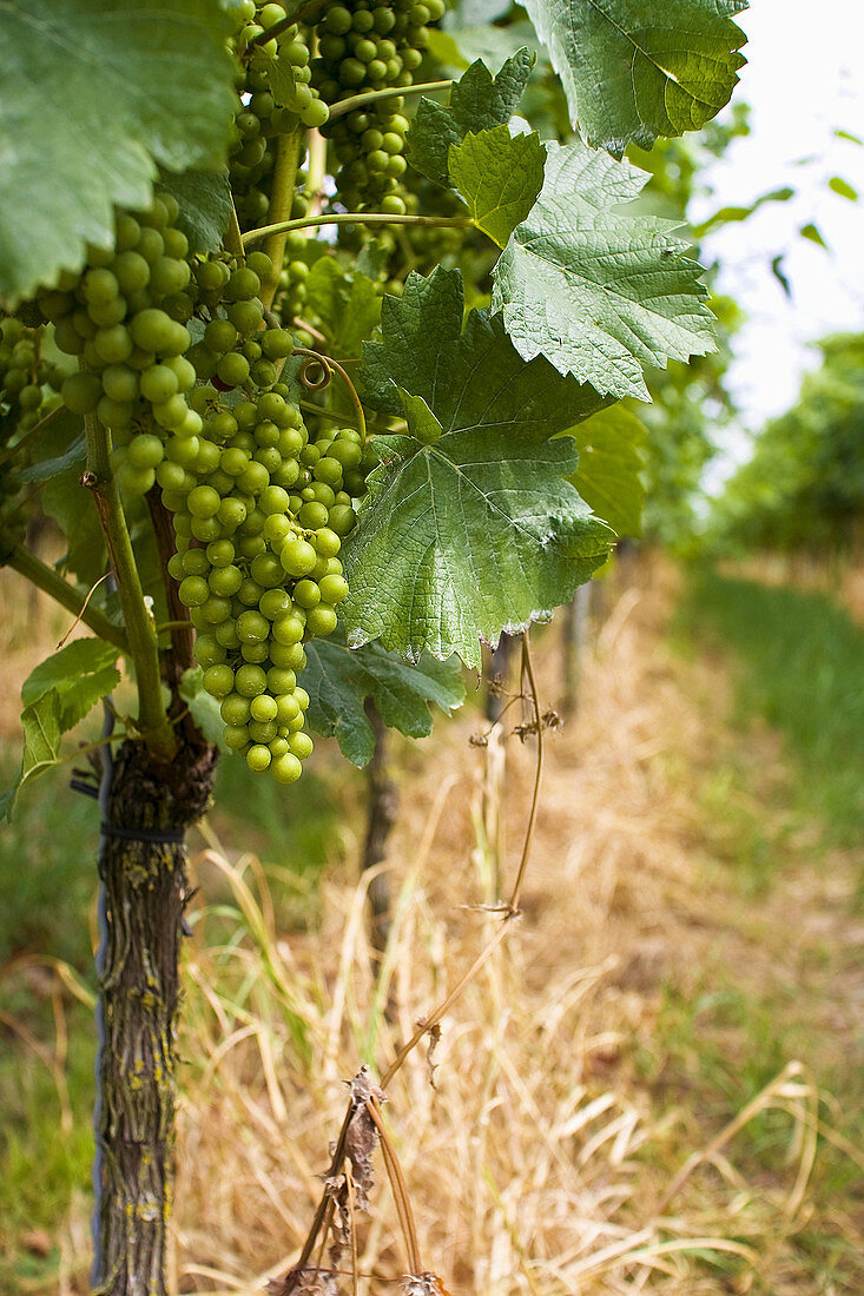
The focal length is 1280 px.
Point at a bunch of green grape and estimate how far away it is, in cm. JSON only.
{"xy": [262, 562], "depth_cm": 44.0}
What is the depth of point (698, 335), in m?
0.47
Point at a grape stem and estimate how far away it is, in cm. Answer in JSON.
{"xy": [127, 590], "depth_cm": 49.9}
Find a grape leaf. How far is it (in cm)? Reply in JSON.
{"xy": [465, 482], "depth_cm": 49.5}
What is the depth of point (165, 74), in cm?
36.7
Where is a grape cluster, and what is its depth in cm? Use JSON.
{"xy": [215, 462], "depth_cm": 42.6}
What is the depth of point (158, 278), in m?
0.39
